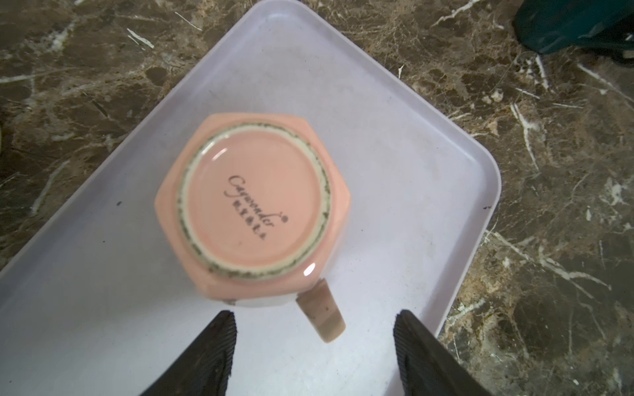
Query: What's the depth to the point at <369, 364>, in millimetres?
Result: 172 mm
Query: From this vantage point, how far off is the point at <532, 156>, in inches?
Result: 9.0 in
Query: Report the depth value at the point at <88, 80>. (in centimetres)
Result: 17.7 cm
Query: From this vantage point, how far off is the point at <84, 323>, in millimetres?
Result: 149 mm
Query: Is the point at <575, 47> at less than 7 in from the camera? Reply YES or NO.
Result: NO
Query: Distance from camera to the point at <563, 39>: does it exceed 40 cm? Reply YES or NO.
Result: NO
